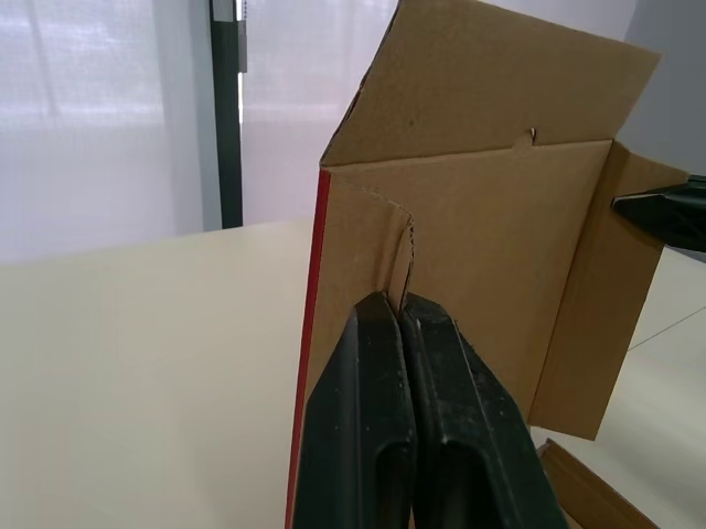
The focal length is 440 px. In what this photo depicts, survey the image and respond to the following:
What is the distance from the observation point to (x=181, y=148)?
2.311 ft

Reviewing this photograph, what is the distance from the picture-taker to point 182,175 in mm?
726

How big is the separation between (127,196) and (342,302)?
0.70 m

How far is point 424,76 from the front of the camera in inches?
3.82

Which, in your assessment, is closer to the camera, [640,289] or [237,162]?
[640,289]

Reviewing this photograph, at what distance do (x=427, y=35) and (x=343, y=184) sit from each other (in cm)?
3.5

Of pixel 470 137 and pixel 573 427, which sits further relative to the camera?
pixel 573 427

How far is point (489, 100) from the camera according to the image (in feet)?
0.39

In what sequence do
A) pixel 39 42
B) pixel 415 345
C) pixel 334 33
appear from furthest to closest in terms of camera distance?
1. pixel 334 33
2. pixel 39 42
3. pixel 415 345

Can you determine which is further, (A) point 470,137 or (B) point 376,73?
(A) point 470,137

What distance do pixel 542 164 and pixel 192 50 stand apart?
0.63 meters

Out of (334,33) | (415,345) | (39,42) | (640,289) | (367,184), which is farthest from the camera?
(334,33)

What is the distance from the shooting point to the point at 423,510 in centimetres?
6.1

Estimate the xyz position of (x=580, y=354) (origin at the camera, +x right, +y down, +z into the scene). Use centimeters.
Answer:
(13.0, 5.1, 24.9)

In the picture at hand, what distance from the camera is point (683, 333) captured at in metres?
0.46

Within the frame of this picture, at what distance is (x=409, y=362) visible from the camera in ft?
0.23

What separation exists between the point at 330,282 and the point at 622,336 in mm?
201

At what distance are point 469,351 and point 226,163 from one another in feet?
2.41

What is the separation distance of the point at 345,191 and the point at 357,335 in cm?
3.5

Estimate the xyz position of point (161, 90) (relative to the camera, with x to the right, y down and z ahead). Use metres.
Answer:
(-0.288, -0.261, 0.647)

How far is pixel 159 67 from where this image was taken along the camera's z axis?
63.1 centimetres

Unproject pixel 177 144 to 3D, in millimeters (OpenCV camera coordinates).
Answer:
(-285, -194, 697)

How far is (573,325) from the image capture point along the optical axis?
0.808ft
